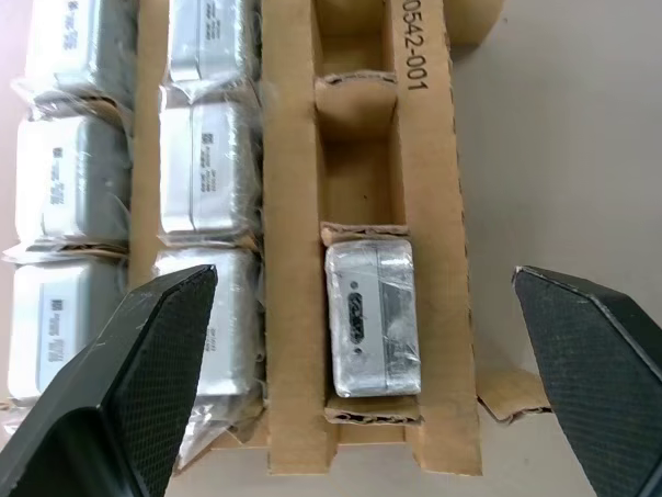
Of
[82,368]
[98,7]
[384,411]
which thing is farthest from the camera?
[98,7]

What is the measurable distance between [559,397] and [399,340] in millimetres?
38

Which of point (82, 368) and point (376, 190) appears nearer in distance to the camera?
point (82, 368)

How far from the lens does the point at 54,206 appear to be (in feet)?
0.410

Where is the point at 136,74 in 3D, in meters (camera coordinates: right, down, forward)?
(-0.067, -0.060, 0.146)

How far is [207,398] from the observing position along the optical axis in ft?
0.374

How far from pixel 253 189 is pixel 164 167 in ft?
0.085

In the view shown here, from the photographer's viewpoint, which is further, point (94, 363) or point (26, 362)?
point (26, 362)

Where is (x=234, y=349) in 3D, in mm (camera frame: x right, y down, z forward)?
(-26, 27, 114)

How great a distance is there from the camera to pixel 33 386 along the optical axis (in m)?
0.117

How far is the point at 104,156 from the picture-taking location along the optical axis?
13.3cm

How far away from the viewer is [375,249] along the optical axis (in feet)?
0.384

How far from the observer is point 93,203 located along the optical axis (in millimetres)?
128

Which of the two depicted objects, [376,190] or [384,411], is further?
[376,190]

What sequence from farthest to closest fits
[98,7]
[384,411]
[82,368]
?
[98,7]
[384,411]
[82,368]

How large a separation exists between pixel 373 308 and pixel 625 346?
0.193 feet

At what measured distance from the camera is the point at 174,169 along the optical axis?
0.405 feet

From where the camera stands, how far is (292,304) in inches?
5.07

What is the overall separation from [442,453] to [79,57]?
0.524ft

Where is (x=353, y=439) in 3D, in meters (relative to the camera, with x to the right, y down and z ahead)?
(0.007, 0.062, 0.141)

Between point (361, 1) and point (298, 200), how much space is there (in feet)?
0.269

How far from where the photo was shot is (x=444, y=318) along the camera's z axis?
0.411ft

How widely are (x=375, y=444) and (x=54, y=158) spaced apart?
0.442 feet
